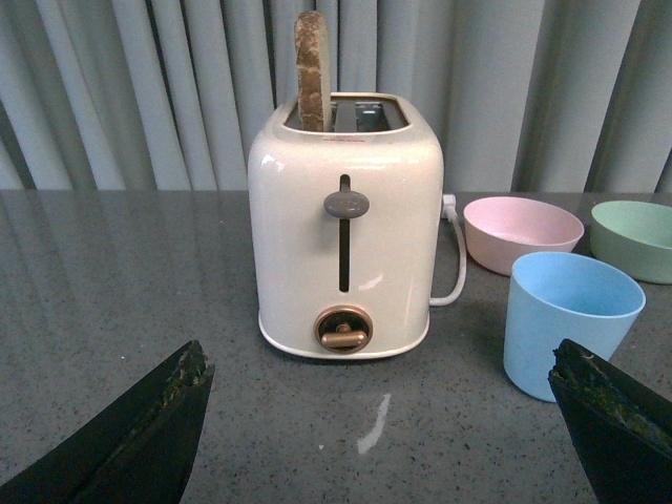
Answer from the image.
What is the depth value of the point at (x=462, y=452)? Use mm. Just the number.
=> 249
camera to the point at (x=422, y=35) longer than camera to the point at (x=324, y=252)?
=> yes
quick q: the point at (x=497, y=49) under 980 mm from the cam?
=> yes
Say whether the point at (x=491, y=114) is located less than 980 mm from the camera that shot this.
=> yes
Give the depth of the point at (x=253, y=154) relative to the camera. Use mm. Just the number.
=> 254
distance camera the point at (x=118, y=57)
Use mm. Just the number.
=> 553
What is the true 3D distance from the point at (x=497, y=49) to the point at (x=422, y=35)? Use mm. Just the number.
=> 96
